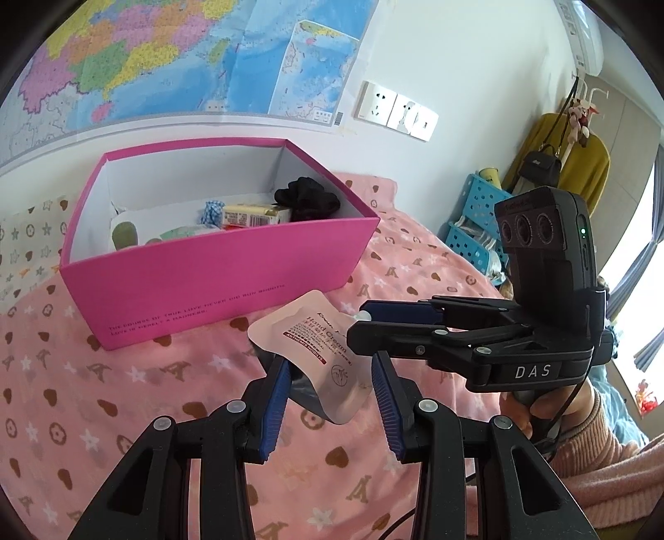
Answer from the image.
What's the distance to the spot at (330,352) from the camera position? Answer in a sentence.
Answer: The picture puts the spot at (330,352) at a depth of 0.126 m.
Please tell me the depth of the spot at (245,363) as seen from the camera. Answer in a sentence.
Answer: In camera coordinates, the spot at (245,363) has a depth of 0.210 m.
Work out how far the spot at (186,331) is from the camera's viewpoint. Answer in a sentence.
Answer: From the viewpoint of this photo, the spot at (186,331) is 0.211 m away.
What's the camera's distance to the spot at (379,366)? Answer in a sentence.
Answer: From the lens, the spot at (379,366) is about 0.105 m away.
Which one is more in the foreground, the spot at (538,385) or the spot at (326,178)? Answer in a sentence.
Answer: Of the spot at (326,178) and the spot at (538,385), the one nearer the lens is the spot at (538,385).
From this vantage point, how far off is the spot at (161,402)? Answer in a sentence.
Answer: The range from the camera to the spot at (161,402) is 0.157 m.
